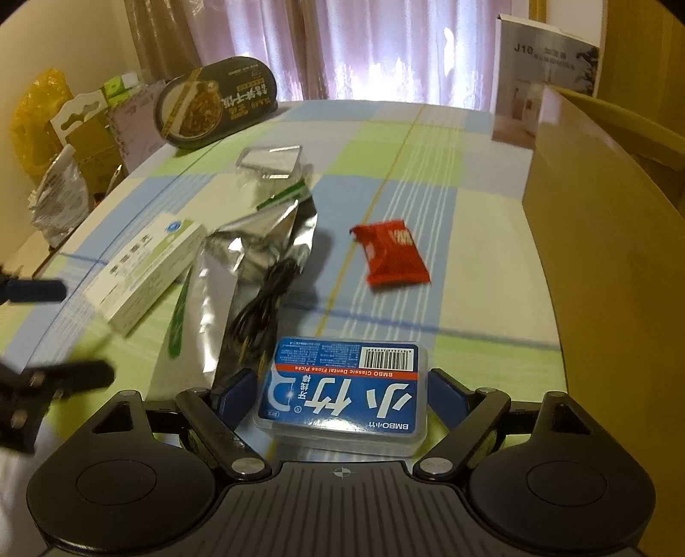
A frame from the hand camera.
ok so the blue dental floss box at x=343, y=390 and the red snack packet at x=394, y=253, which one is further away from the camera in this shot
Tell me briefly. I'd go with the red snack packet.
Tell me the distance from the viewpoint to point x=349, y=49. Tell me briefly. About 104.9 centimetres from the camera.
From the viewpoint of this shot, is point x=396, y=134 under 30 centimetres away? True or false? false
please estimate depth for point x=208, y=371
Tell me briefly. Point x=208, y=371 sits about 15.3 centimetres away.
Compute the depth of point x=364, y=506 in camera coordinates. Tell me briefly. It's 4.7 centimetres away.
